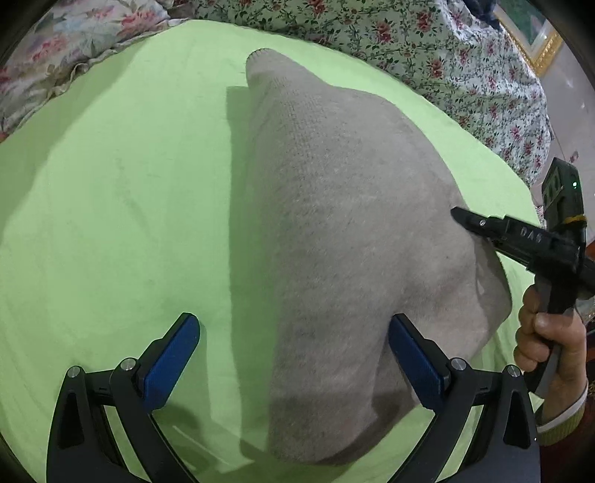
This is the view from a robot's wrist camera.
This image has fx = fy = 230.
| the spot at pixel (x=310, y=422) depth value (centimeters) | 7.5 |
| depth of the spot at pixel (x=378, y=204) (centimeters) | 11.2 |
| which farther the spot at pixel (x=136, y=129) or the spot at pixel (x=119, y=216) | spot at pixel (x=136, y=129) |
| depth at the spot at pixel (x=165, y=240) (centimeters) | 11.7 |
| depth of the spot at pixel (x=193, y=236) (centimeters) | 12.5 |
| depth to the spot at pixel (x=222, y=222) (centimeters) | 13.4 |
